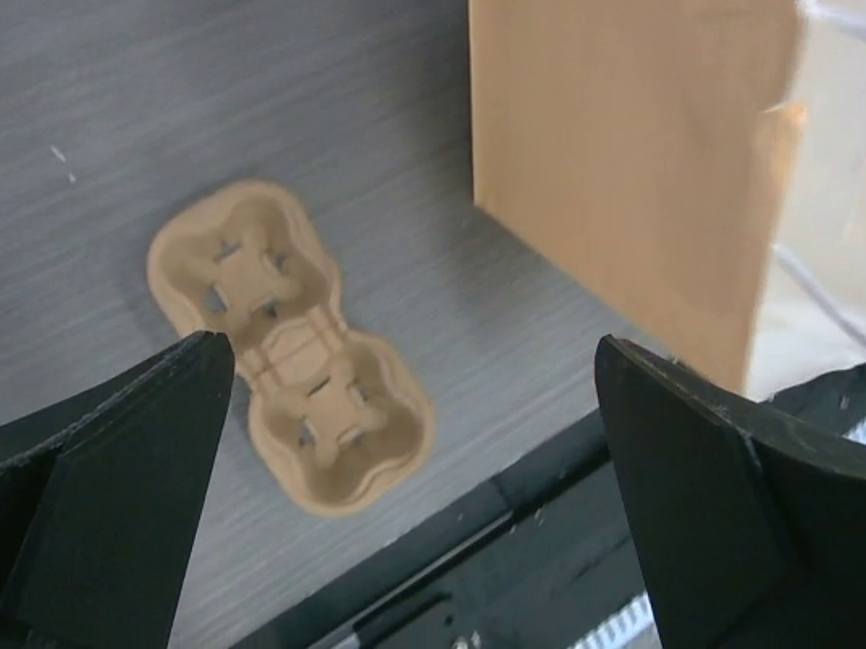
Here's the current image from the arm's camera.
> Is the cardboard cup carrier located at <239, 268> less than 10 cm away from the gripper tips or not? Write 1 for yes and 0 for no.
0
